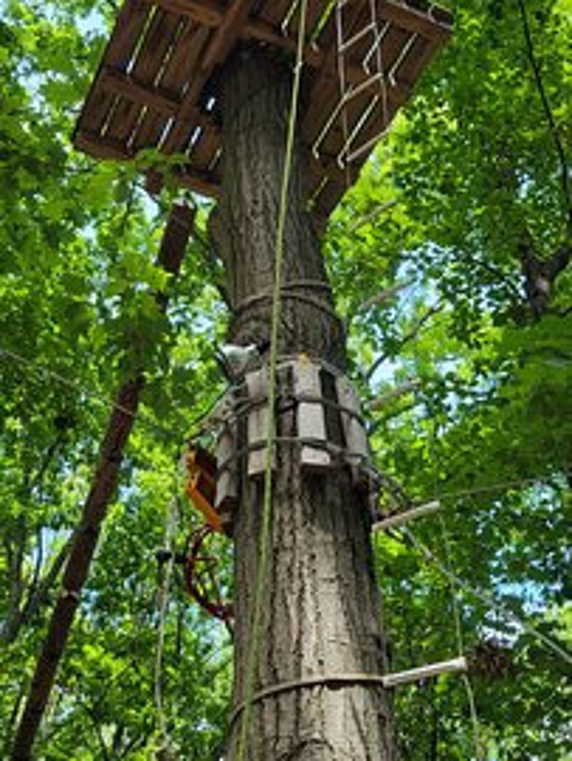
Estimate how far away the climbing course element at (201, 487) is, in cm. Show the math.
Endpoints: (198, 444), (207, 525)
Actual size ≈ 23.5 cm
Apparent size = √((207 - 198)² + (525 - 444)²) = 81 px
Focal length ≈ 960 px
Depth = focal length · actual size / apparent size = 960 · 23.5 / 81 = 278.5 cm
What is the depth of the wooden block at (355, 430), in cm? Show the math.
Endpoints: (345, 375), (362, 484)
Actual size ≈ 28.7 cm
Apparent size = √((362 - 345)² + (484 - 375)²) = 110 px
Depth = focal length · actual size / apparent size = 960 · 28.7 / 110 = 250.5 cm
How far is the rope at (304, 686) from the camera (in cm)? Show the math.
Endpoints: (233, 711), (382, 675)
Actual size ≈ 31.5 cm
Apparent size = √((382 - 233)² + (711 - 675)²) = 153 px
Depth = focal length · actual size / apparent size = 960 · 31.5 / 153 = 197.6 cm
